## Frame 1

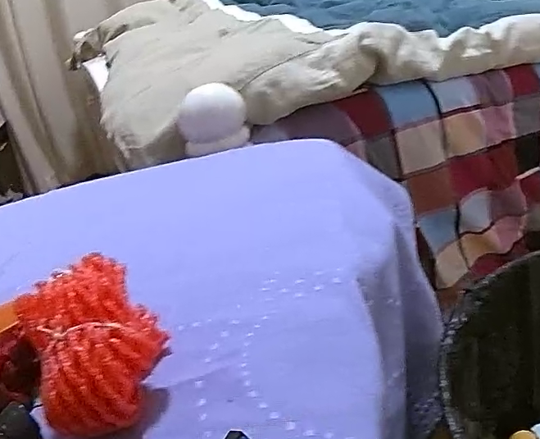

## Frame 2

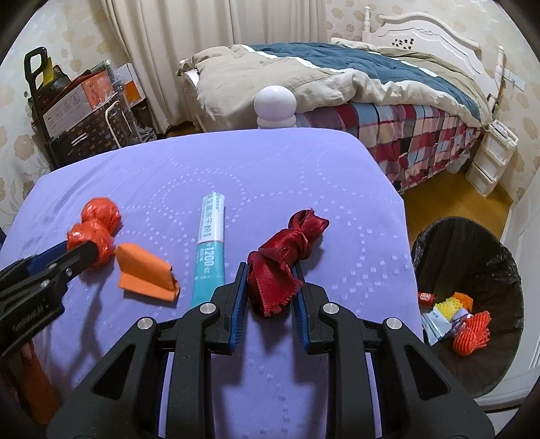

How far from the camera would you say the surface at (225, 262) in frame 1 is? 10.7 in
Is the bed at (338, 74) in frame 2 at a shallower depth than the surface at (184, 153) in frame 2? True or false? false
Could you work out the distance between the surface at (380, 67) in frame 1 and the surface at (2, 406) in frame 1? 18.5 in
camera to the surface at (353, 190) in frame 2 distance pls 6.8 in
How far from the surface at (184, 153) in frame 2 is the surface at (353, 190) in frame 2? 8.0 in
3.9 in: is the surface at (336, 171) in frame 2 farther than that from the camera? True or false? true
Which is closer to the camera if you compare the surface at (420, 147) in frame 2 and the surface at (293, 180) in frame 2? the surface at (293, 180) in frame 2
